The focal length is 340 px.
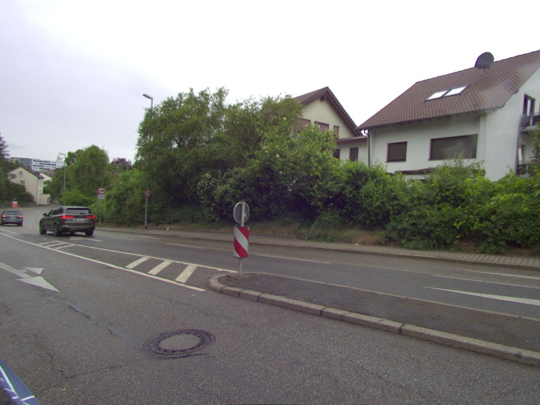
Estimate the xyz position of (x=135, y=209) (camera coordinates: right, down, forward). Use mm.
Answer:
(-11105, 513, 27770)

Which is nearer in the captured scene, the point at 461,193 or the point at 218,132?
the point at 461,193

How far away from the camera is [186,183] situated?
2525 cm

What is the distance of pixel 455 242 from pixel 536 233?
7.94ft

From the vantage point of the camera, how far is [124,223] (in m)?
29.8

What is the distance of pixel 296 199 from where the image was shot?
18.3 metres

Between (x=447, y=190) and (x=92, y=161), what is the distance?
154 feet

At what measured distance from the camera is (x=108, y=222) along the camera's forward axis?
3261 centimetres

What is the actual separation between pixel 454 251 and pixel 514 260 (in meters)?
2.03

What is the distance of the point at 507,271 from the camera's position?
37.1 ft

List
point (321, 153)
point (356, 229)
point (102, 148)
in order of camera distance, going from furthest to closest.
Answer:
point (102, 148) → point (321, 153) → point (356, 229)

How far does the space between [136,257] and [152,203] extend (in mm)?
17267

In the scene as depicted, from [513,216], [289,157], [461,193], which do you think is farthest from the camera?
[289,157]

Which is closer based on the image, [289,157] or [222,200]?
[289,157]

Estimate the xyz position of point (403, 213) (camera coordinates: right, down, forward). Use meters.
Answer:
(5.55, 0.43, 14.11)

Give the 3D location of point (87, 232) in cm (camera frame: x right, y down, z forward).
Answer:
(-1022, 162, 1875)

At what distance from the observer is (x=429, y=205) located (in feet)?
45.0

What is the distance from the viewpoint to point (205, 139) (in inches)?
856

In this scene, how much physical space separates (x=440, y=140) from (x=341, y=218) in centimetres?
1029

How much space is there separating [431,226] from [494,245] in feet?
6.65

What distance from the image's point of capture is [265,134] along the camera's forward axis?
59.3ft

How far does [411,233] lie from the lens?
1333 cm

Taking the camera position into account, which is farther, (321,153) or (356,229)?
(321,153)
